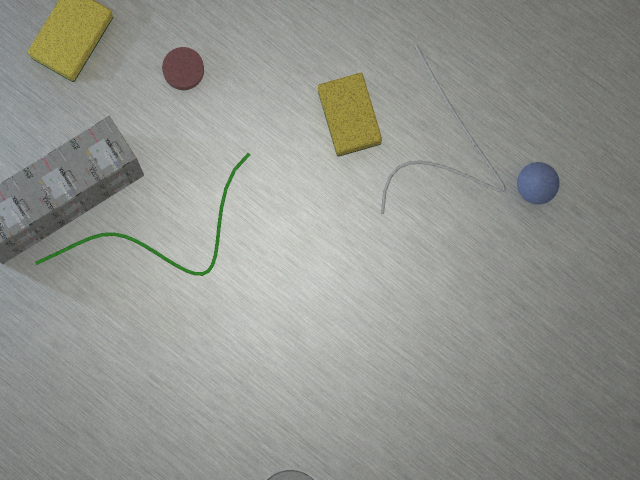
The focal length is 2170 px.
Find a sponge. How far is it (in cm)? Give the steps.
Location: (349, 114)
Opposite edges: (339, 78), (360, 150)
Size in the image = sqrt((360 - 339)**2 + (150 - 78)**2) = 75 px
Physical size ~ 10.1 cm
Depth = focal length * physical size / size in the image = 2170 * 10.1 / 75 = 292.2 cm
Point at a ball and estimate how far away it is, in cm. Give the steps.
Location: (538, 183)
Opposite edges: (517, 183), (559, 183)
Size in the image = 559 - 517 = 42 px
Physical size ~ 5.5 cm
Depth = focal length * physical size / size in the image = 2170 * 5.5 / 42 = 284.2 cm
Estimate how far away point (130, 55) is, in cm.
293.6
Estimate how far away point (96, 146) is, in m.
2.778
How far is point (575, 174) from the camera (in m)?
2.919
